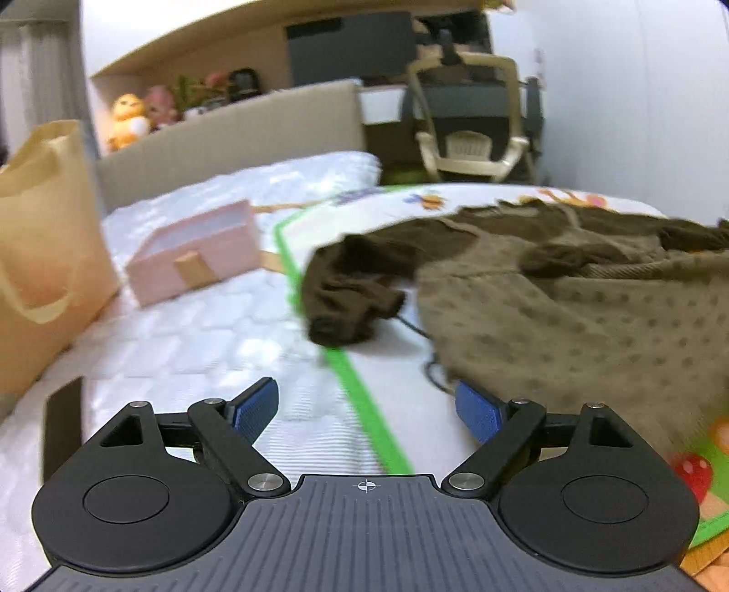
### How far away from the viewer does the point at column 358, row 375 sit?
The range from the camera to the point at column 358, row 375 is 0.23 m.

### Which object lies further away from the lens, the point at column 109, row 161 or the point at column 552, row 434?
When the point at column 109, row 161 and the point at column 552, row 434 are compared by camera distance, the farther is the point at column 109, row 161.

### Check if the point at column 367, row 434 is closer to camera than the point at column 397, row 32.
Yes

